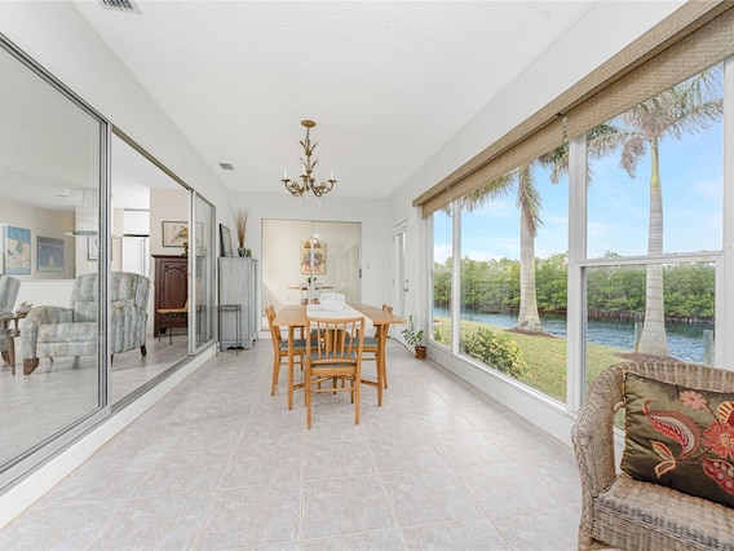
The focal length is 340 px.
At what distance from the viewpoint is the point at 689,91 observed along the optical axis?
5.17 ft

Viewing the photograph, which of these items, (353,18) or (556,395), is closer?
(353,18)

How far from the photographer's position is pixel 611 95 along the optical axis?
5.95ft

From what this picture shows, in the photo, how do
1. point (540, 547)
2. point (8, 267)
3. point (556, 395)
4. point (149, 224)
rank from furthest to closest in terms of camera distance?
1. point (149, 224)
2. point (556, 395)
3. point (8, 267)
4. point (540, 547)

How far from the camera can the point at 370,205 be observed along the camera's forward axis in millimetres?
6660

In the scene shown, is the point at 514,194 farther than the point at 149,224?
No

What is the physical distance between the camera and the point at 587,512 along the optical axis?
1.15 meters

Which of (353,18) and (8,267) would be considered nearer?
(8,267)

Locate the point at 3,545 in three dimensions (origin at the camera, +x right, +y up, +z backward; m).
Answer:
(-1.49, -1.10, -1.40)

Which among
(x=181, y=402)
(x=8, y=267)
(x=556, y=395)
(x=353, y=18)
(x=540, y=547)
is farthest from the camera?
(x=181, y=402)

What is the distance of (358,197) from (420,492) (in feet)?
18.1

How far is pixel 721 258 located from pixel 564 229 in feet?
3.41

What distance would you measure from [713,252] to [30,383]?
3.38 metres

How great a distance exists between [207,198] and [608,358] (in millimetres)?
4923

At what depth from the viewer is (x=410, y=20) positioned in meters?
2.03

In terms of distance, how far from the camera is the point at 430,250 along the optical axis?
16.0 feet

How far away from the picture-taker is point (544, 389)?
2608mm

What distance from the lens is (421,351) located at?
4.70 metres

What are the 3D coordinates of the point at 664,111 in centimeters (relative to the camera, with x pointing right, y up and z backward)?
(153, 84, -169)

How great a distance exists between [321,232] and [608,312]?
5212 millimetres

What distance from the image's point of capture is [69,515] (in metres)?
1.58

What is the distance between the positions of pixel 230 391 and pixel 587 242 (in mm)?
3283

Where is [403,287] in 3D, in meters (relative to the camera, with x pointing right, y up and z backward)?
(0.65, -0.21, -5.84)
